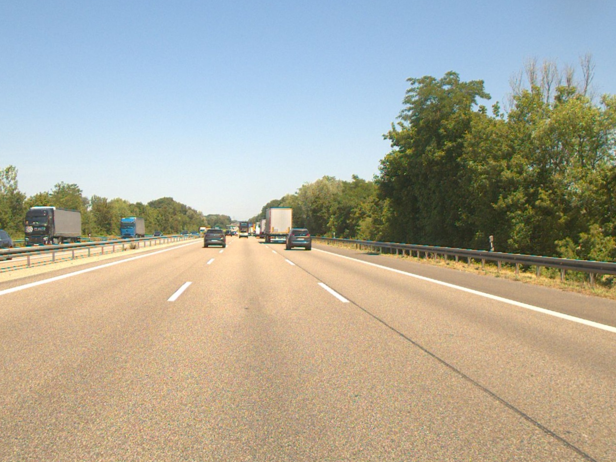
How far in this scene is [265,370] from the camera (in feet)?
27.9

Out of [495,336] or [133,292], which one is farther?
[133,292]

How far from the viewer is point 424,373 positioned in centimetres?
844

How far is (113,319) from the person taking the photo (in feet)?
42.5

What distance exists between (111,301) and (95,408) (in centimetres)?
964

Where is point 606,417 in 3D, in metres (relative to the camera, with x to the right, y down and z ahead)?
(2.46, 1.47, 6.61)

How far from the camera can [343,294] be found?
18728 millimetres

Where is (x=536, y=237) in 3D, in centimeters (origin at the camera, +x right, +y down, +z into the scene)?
(1167, 34, 4063)

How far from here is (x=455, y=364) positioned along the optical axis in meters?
9.08

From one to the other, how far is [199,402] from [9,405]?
162 centimetres

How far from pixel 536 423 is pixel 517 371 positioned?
2392 millimetres

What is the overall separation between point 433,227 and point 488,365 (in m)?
42.7

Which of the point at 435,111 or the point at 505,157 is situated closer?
the point at 505,157

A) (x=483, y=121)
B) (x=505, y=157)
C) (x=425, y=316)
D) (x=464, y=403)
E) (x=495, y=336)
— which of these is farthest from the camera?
(x=483, y=121)

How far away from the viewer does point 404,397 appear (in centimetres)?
732

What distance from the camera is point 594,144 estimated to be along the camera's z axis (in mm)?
39145

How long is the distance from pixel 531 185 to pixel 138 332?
3330 cm

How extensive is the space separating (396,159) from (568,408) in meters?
54.4

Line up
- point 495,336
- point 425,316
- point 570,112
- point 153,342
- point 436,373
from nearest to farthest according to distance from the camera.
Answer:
1. point 436,373
2. point 153,342
3. point 495,336
4. point 425,316
5. point 570,112

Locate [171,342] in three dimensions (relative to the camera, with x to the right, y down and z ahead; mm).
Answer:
(-1832, 1422, 10368)

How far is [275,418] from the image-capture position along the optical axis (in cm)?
630

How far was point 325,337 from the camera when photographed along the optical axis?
1116 centimetres

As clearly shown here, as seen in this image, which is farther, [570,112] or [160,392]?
[570,112]
